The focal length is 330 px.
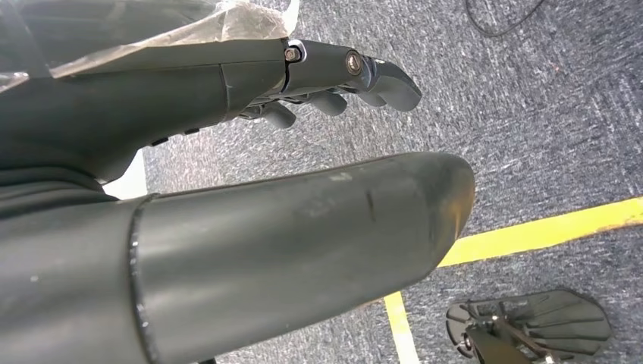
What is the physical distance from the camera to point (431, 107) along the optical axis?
2.468ft

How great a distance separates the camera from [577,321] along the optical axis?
1.844 feet

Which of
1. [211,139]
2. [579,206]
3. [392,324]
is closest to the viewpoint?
[579,206]

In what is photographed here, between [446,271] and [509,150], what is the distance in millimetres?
286

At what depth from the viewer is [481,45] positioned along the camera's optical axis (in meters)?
0.692

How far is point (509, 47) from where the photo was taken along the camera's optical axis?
2.163ft

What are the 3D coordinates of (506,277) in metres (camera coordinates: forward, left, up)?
(0.646, -0.368, -0.195)

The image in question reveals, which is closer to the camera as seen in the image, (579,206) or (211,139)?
(579,206)

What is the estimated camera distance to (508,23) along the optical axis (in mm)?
661

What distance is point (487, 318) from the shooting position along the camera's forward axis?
0.619 m

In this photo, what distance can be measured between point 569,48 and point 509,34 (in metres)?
0.112

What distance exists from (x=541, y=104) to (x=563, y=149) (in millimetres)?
96

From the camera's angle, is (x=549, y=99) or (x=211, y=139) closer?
(x=549, y=99)

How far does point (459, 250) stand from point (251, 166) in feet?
2.296

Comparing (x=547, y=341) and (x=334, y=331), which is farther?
(x=334, y=331)

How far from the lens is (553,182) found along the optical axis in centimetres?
60.5

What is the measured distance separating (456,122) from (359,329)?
0.567 meters

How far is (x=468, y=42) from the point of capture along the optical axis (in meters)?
0.708

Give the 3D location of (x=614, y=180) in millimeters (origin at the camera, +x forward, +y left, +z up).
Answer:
(552, -499, -1)

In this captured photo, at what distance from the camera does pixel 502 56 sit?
0.666 m

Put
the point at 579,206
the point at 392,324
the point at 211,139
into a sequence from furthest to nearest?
the point at 211,139 > the point at 392,324 > the point at 579,206

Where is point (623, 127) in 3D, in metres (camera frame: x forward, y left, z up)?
(0.548, -0.511, 0.087)

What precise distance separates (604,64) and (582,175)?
0.197 meters
